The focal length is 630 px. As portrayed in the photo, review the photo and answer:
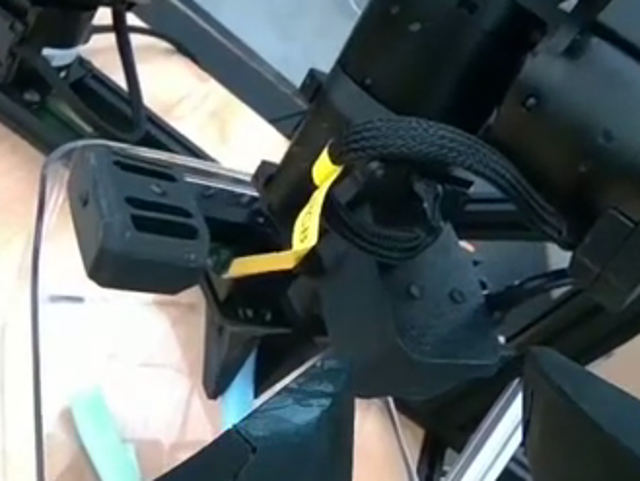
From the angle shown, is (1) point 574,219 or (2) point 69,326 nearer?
(1) point 574,219

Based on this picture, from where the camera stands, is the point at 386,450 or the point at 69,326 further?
the point at 386,450

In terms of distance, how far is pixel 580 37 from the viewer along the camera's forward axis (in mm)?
175

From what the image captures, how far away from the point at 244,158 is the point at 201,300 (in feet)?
0.479

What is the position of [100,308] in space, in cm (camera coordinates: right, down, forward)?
(-12.1, 3.9, 36.0)

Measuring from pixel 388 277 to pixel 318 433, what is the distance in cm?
12.3

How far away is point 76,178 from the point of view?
21.2cm

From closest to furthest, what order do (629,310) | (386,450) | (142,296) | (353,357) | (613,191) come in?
(613,191) → (353,357) → (629,310) → (142,296) → (386,450)

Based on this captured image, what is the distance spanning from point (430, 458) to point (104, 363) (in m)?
0.227

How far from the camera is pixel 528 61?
0.584 ft

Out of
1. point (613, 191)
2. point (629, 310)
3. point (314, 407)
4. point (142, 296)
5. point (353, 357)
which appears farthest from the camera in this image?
point (142, 296)

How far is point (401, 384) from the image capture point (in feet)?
0.627

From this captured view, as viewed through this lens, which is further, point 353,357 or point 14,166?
point 14,166

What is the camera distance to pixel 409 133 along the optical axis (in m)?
0.188

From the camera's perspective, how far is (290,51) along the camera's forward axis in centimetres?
226.9

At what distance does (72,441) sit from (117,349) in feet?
0.187

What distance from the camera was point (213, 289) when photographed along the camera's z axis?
0.783 ft

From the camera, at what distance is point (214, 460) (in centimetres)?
6.6

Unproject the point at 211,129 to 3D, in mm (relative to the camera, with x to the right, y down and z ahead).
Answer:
(-83, -85, 504)

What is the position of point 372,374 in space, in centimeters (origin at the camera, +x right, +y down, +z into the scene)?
(1.6, 4.1, 19.0)

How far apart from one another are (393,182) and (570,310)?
207mm

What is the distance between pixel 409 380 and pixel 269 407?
4.57 inches

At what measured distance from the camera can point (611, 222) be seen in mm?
171
